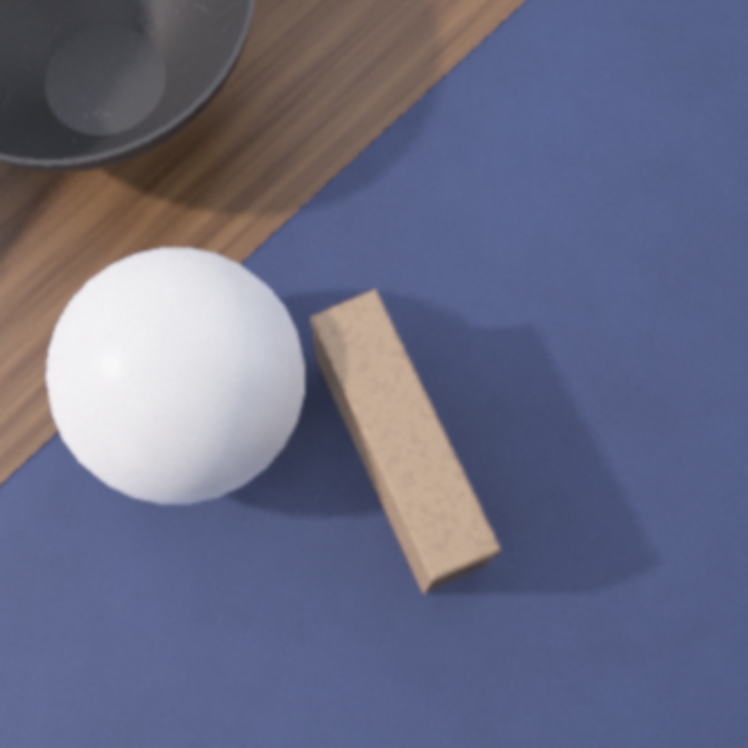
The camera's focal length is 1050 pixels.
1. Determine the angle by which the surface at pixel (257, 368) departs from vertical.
42 deg
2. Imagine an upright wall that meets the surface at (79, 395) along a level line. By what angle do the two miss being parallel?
47 deg
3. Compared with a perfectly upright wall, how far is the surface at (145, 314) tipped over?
80 deg
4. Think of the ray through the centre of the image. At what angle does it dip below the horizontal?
73 deg
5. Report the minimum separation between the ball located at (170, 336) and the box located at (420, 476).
5 millimetres
